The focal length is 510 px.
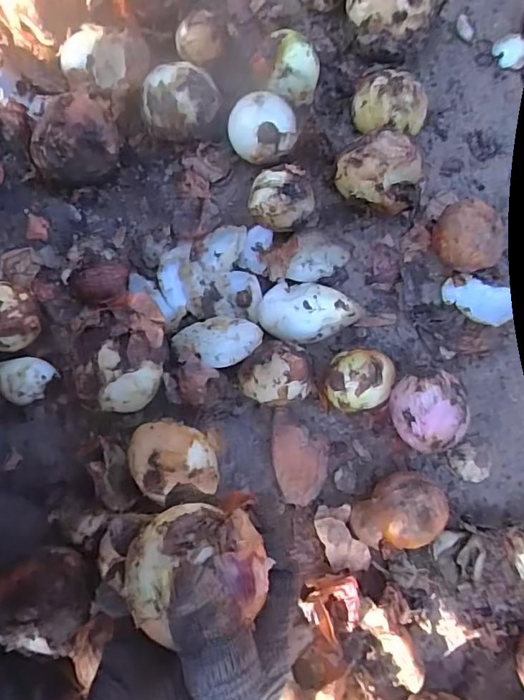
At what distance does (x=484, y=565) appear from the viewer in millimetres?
408

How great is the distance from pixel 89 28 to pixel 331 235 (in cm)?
28.9

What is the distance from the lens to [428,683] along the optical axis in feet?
1.28

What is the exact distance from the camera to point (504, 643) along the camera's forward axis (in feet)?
1.29

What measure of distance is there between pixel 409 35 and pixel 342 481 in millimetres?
387

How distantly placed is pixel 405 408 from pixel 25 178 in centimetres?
38.7

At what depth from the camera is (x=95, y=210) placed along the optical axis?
46.6cm

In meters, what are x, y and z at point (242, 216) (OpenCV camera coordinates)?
(-0.017, -0.121, 0.462)

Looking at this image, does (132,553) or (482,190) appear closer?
(132,553)

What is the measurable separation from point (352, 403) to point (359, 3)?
34.0 centimetres

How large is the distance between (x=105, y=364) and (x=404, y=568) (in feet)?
0.92

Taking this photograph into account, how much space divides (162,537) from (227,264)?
26.1 cm

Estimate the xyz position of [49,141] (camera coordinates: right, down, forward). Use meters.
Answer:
(-0.176, -0.173, 0.419)

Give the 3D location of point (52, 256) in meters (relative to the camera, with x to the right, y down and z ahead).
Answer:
(-0.189, -0.084, 0.454)

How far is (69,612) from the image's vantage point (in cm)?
34.1

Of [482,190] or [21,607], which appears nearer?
[21,607]

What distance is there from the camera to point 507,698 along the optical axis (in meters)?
0.39

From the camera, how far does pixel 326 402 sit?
0.41 metres

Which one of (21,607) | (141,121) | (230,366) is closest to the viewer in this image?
(21,607)

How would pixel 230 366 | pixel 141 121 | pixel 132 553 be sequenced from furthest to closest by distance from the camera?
pixel 141 121 → pixel 230 366 → pixel 132 553

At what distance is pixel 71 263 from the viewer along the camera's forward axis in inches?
17.75

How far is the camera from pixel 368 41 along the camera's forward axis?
1.481ft

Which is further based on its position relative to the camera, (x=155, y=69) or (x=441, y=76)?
(x=441, y=76)
